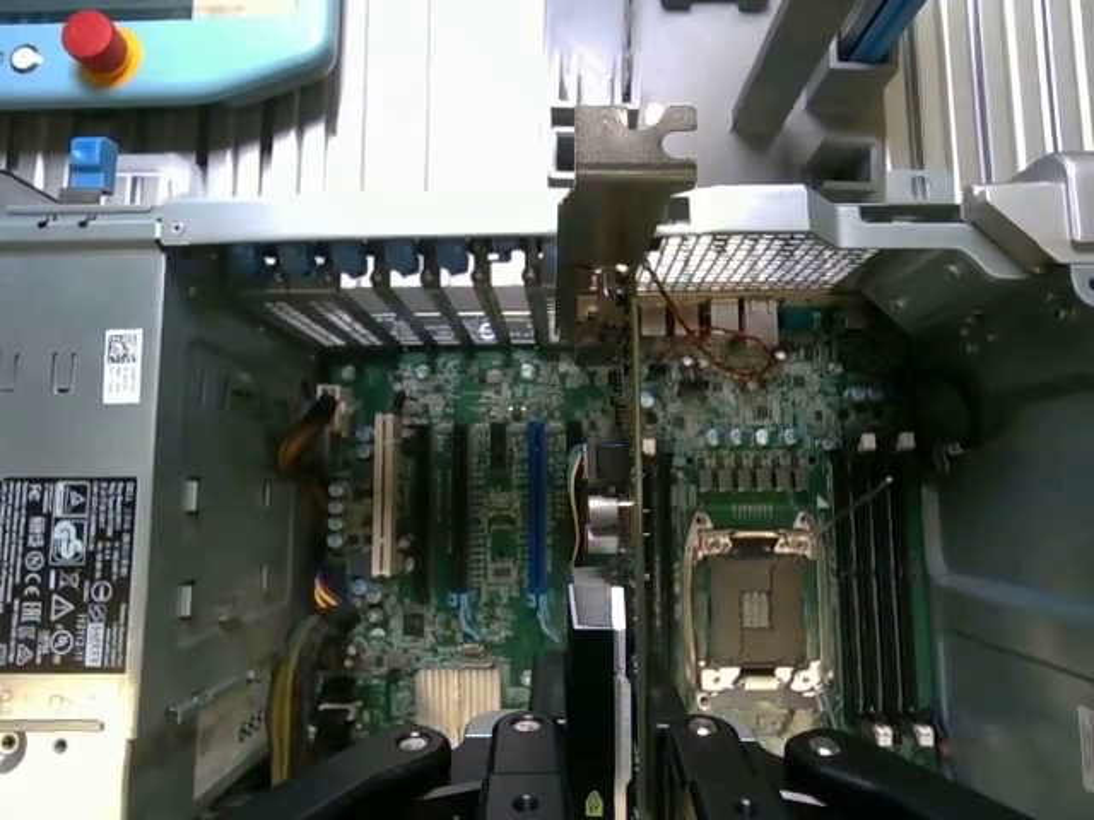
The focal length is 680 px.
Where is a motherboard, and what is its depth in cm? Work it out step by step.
Position in the image: (788, 622)
Edges: (325, 532), (918, 532)
Span in pixels = 918 − 325 = 593 px
Actual span ≈ 32.1 cm
Depth = focal length × actual span ÷ span in pixels = 680 × 32.1 ÷ 593 = 36.8 cm
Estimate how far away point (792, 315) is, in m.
0.36
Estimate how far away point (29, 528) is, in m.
0.22
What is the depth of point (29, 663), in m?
0.22
